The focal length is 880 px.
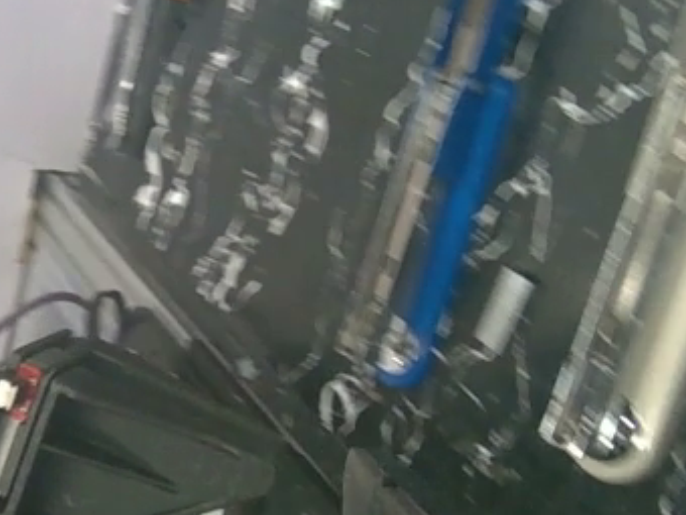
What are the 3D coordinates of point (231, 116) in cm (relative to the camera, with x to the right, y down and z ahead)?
(-7.4, -9.1, 57.1)

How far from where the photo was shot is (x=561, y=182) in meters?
0.39

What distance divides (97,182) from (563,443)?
0.47 metres

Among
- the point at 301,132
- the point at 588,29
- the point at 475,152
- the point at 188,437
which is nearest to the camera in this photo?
the point at 188,437

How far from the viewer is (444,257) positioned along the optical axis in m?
0.42

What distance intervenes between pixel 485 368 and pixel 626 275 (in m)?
0.09

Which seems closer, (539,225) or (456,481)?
(539,225)

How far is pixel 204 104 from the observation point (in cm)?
59.4

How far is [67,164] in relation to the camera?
0.78 meters

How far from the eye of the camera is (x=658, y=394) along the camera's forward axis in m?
0.34

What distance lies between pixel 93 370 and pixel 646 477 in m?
0.21

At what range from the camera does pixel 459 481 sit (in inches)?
16.61

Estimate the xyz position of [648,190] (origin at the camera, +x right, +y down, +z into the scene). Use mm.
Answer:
(104, -22, 332)

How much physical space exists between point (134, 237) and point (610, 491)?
414mm

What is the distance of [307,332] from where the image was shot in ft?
1.65

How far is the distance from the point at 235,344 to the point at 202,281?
0.06 m

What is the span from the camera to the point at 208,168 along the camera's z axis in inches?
23.13

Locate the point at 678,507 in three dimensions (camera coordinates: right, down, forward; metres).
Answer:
(0.121, 0.093, 0.341)

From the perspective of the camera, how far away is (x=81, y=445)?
0.28 meters

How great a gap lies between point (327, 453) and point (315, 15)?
0.25m

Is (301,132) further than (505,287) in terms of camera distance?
Yes

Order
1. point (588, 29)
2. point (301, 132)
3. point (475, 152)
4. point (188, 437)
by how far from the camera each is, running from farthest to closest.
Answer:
point (301, 132), point (475, 152), point (588, 29), point (188, 437)

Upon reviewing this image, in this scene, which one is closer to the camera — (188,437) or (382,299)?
(188,437)
